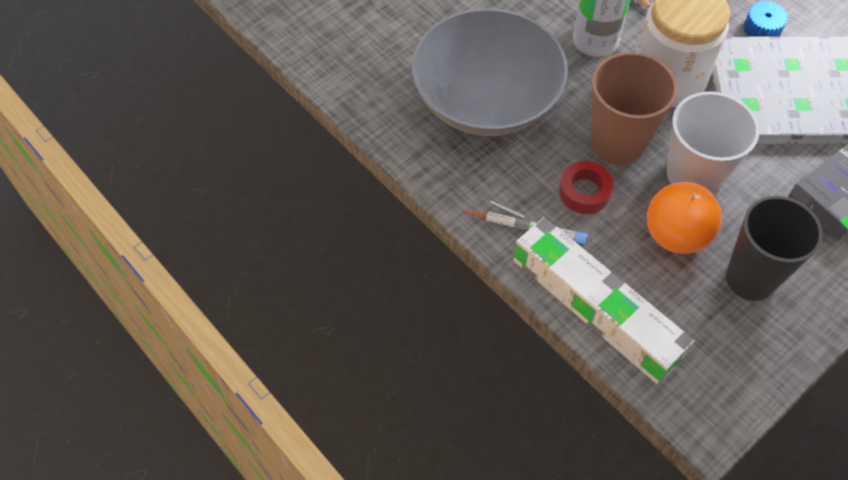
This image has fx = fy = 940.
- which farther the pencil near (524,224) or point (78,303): point (78,303)
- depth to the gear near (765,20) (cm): 108
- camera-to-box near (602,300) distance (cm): 88
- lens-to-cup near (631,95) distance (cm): 100
